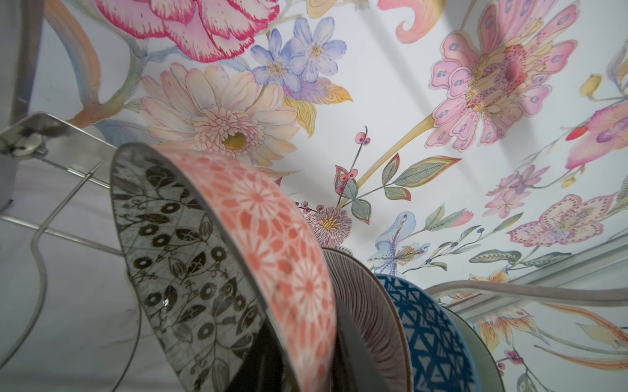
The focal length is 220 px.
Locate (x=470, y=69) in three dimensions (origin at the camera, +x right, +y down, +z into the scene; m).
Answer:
(0.161, -0.106, 0.213)

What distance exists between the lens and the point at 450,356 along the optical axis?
14.4 centimetres

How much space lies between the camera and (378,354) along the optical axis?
10.6 cm

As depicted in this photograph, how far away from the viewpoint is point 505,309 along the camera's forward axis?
0.499m

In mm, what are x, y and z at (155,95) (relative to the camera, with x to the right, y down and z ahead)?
(-129, -72, 188)

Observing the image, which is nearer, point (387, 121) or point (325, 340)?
point (325, 340)

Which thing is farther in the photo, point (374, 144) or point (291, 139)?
point (374, 144)

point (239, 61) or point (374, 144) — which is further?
point (374, 144)

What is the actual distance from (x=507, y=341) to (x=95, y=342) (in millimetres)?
703

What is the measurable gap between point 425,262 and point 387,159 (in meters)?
0.282

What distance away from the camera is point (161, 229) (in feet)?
0.365

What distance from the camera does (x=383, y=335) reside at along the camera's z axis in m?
0.108

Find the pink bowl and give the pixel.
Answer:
(278, 237)

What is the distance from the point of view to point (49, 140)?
0.110 meters

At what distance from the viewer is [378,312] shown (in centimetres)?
11.5

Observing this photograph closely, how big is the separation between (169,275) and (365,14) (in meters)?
0.221

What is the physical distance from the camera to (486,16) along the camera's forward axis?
7.36 inches
